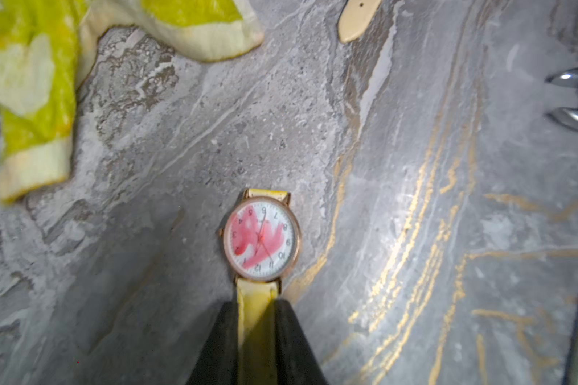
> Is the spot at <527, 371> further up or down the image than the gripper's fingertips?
down
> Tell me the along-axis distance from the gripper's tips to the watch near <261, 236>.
around 15 millimetres
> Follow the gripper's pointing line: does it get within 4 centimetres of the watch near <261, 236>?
yes
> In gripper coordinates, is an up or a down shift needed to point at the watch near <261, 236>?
up
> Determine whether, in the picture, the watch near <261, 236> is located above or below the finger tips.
above
